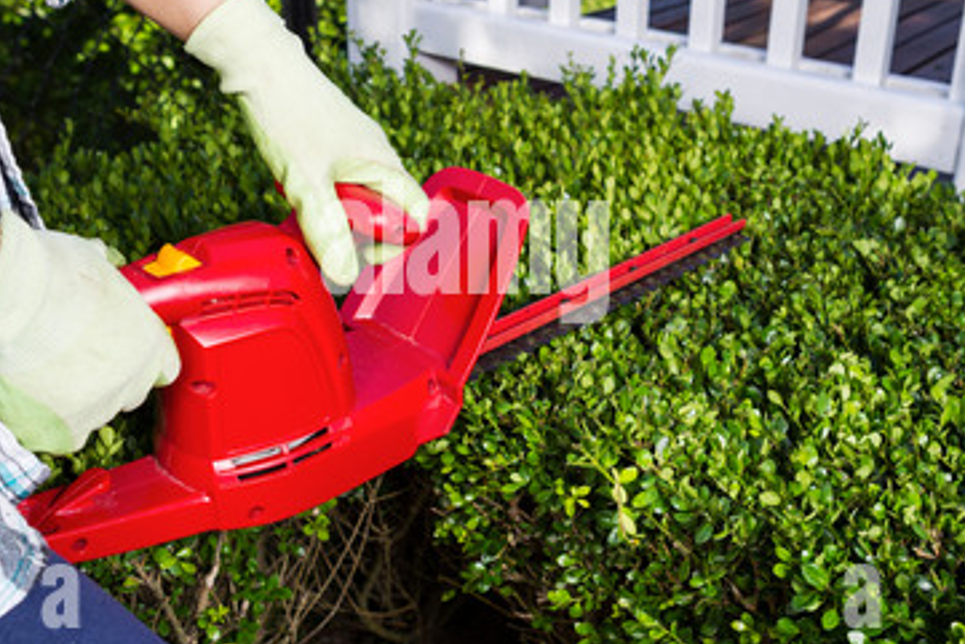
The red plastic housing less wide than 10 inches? Yes.
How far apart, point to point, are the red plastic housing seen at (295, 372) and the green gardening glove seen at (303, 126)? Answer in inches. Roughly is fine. 6 inches.
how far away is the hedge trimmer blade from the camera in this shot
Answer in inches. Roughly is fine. 49 inches.
